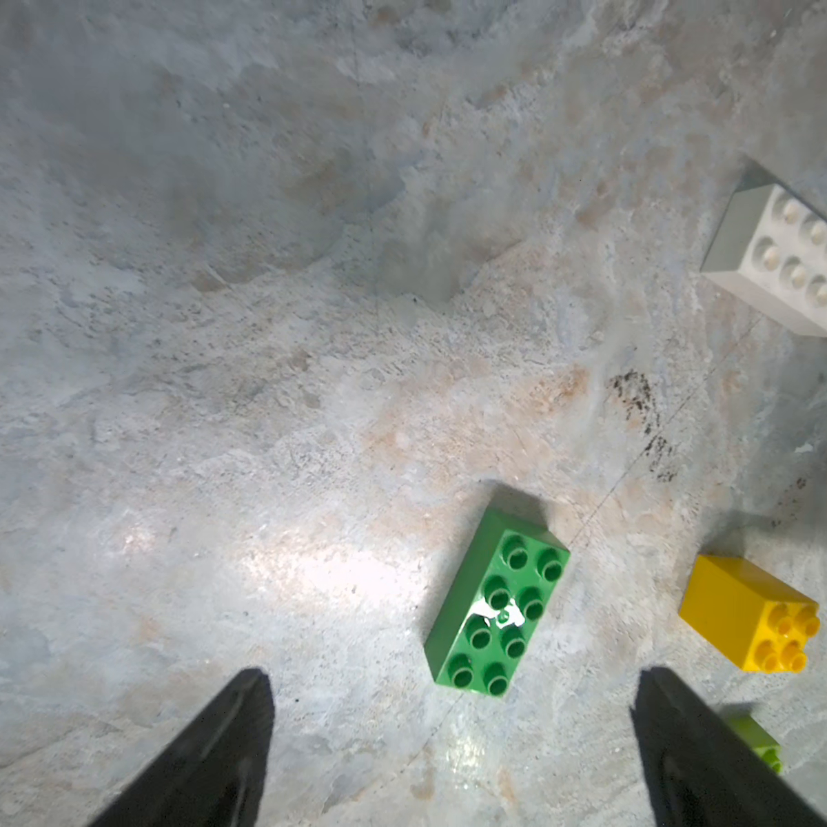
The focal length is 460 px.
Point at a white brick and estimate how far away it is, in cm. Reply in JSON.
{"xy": [772, 236], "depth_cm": 17.3}
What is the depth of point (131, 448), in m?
0.15
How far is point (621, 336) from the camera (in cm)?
18.9
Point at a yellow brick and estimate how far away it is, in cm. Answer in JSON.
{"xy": [748, 613], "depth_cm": 19.9}
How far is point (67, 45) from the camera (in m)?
0.12
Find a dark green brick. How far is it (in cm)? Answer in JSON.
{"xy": [514, 564], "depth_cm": 17.4}
